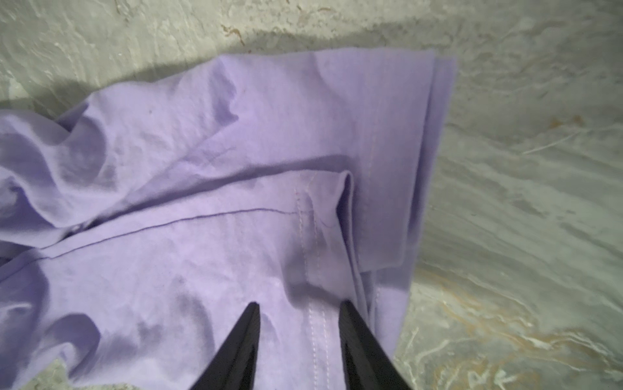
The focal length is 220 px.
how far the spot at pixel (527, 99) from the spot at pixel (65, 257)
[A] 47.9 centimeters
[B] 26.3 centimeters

[B]

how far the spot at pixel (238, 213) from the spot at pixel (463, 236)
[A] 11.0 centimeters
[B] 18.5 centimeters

[A]

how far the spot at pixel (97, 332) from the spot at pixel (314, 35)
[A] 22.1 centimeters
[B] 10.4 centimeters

[A]

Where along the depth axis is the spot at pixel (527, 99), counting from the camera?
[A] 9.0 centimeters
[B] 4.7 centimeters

[A]

